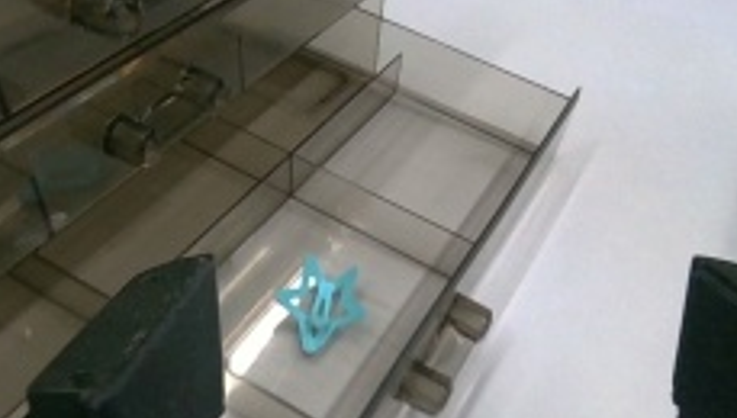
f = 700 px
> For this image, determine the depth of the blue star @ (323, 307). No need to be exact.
Approx. 0.20 m.
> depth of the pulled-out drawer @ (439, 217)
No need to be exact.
Approx. 0.23 m.
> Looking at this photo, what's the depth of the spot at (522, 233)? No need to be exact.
Approx. 0.23 m.
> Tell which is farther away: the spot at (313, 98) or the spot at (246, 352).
The spot at (313, 98).
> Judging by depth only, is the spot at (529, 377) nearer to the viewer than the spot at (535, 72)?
Yes.
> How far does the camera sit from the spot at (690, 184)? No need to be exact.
Approx. 0.26 m.
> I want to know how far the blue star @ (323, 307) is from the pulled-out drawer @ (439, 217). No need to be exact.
Approx. 0.06 m.
